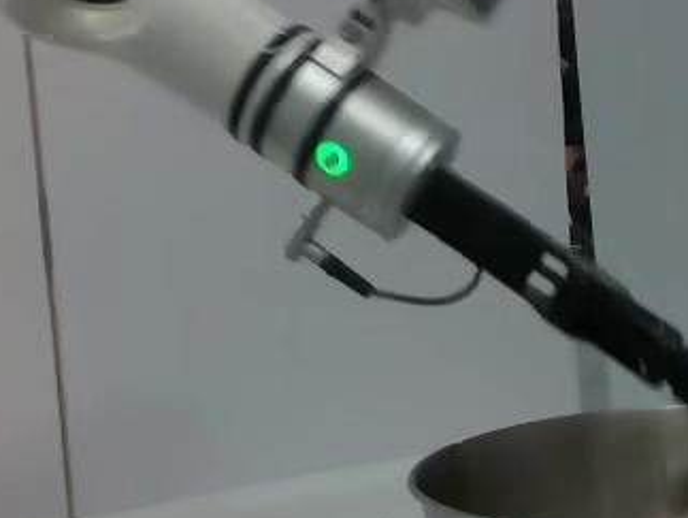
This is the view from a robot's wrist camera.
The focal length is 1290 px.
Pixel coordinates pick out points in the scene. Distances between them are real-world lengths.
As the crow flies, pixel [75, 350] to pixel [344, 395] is 19.5 cm.
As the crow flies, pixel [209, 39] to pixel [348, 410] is 46.2 cm.
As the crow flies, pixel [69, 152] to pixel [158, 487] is 23.2 cm.
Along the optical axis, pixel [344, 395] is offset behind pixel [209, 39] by 41.1 cm.
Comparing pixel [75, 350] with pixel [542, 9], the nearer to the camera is pixel [75, 350].
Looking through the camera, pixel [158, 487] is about 89.5 cm away.
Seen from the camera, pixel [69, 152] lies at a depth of 87.1 cm.
